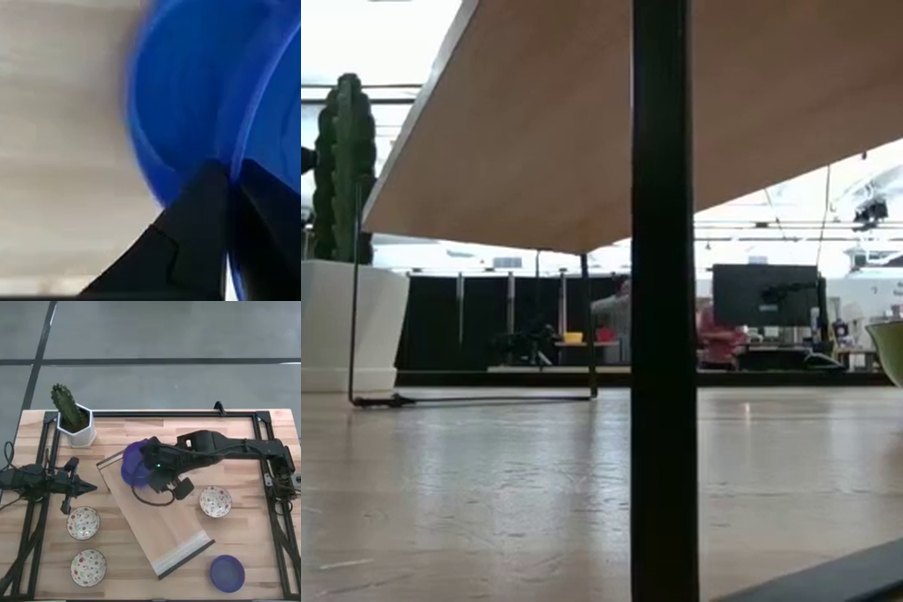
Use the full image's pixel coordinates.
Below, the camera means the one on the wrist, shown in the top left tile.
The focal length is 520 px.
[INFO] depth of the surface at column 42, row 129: 8.1 inches.
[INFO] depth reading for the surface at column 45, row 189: 8.3 inches.
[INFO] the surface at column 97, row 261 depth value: 8.8 inches.
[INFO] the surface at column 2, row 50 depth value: 7.7 inches.
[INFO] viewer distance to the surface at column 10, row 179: 8.1 inches.
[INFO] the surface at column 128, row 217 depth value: 8.9 inches.
